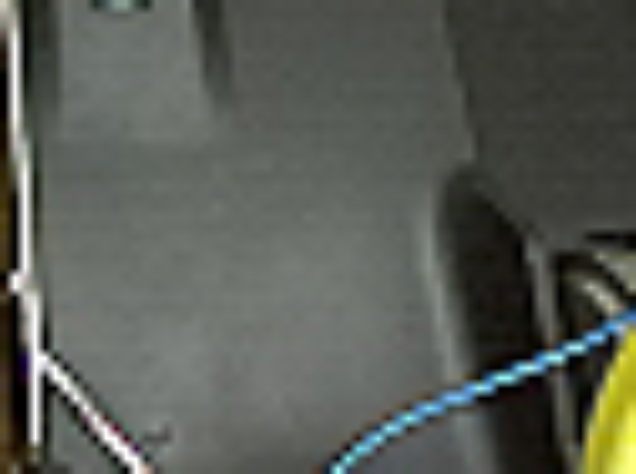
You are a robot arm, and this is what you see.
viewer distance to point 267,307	43.6 centimetres
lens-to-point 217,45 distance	46.6 centimetres
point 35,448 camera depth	42.9 centimetres
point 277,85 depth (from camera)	46.7 centimetres
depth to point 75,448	41.6 centimetres
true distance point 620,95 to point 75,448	36.3 centimetres
